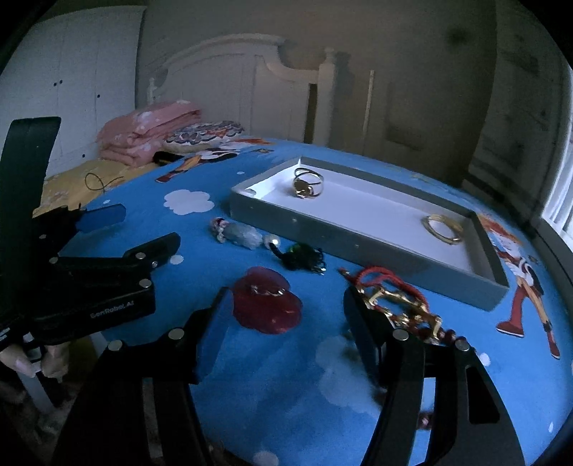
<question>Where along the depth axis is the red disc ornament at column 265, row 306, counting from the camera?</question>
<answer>Roughly 124 millimetres.</answer>
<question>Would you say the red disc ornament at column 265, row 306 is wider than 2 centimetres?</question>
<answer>Yes.</answer>
